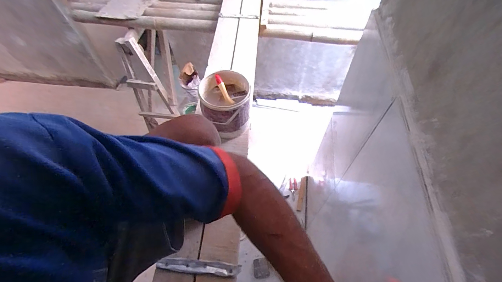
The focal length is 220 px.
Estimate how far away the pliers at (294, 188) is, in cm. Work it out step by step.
Edge pixels: (293, 178), (293, 201)
Physical size parallel to the image plane ≈ 15.6 cm
Apparent size = 201 - 178 = 23 px
Distance from the camera = focal length · physical size / apparent size = 220 · 15.6 / 23 = 149.2 cm
